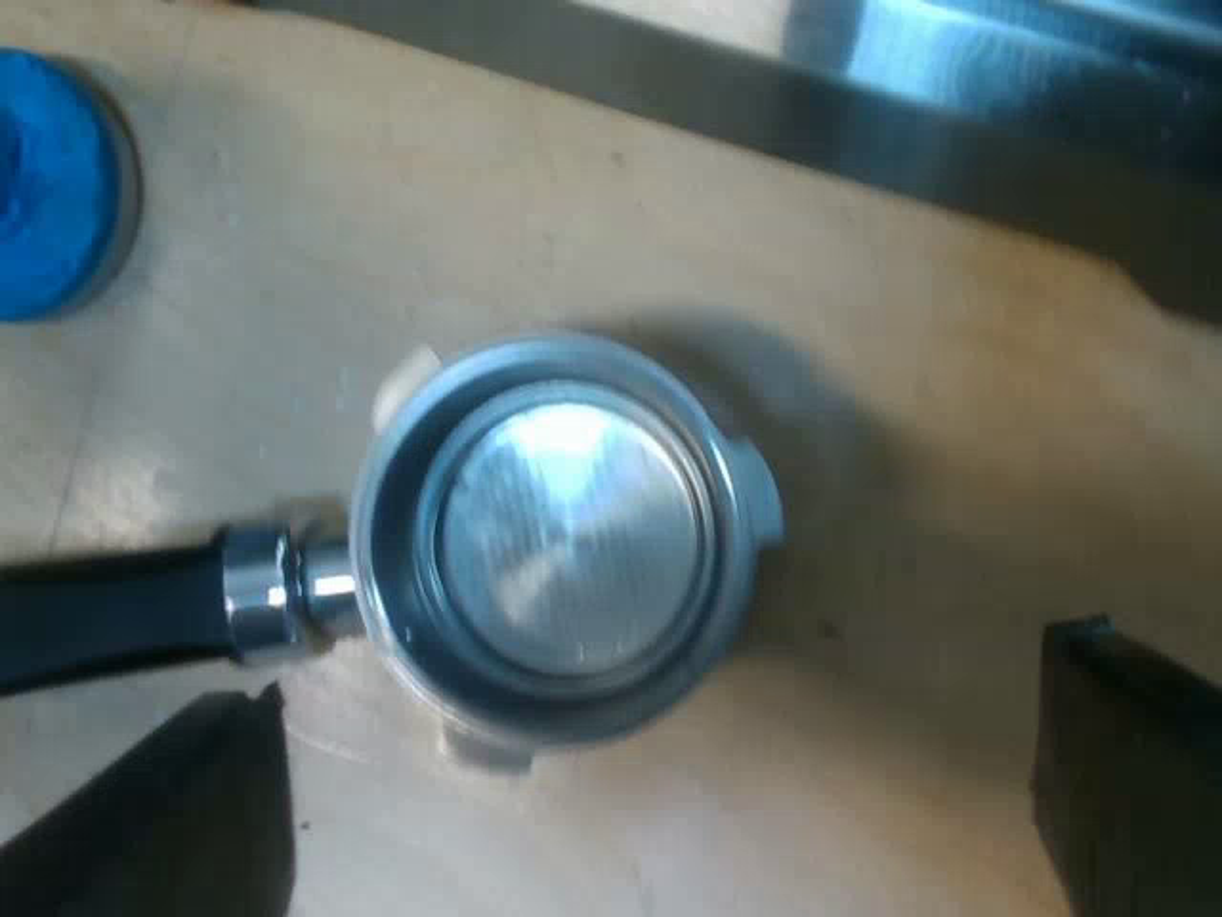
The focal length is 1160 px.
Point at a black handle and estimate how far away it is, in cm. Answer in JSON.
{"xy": [115, 612], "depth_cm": 20.0}
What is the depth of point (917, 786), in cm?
19.4
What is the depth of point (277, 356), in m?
0.22
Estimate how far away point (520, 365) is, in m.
0.17
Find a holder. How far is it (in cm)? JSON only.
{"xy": [993, 115], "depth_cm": 14.1}
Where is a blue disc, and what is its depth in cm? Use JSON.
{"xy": [58, 182], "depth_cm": 20.9}
